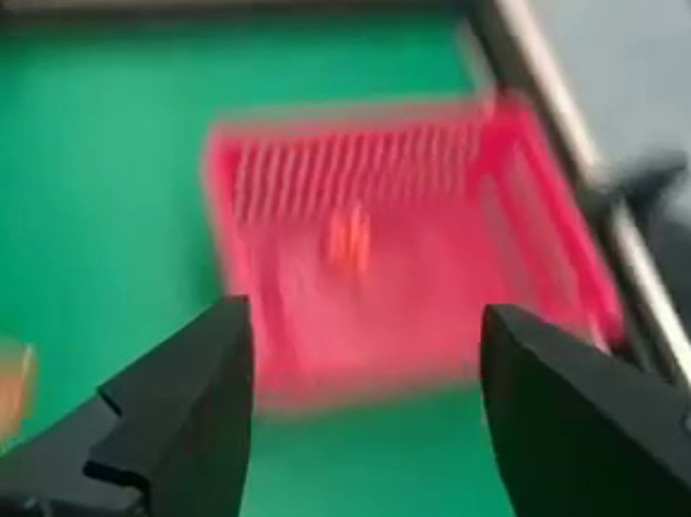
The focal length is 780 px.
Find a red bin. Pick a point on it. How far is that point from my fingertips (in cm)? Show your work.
Where the fingertips would meet: at (373, 333), depth ≈ 10.9 cm
Red bin: at (398, 247), depth ≈ 37.6 cm
Ahead = object depth - fingertip depth = 37.6 - 10.9 = 26.7 cm
Right of the fingertips ≈ 3.8 cm
Down from the fingertips ≈ 0.4 cm
Straight-line distance = √(ahead² + right² + down²) = √(26.7² + 3.8² + 0.4²) = 27.0 cm
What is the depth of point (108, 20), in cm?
41.1
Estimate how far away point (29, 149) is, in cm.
36.8
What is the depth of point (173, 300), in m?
0.342
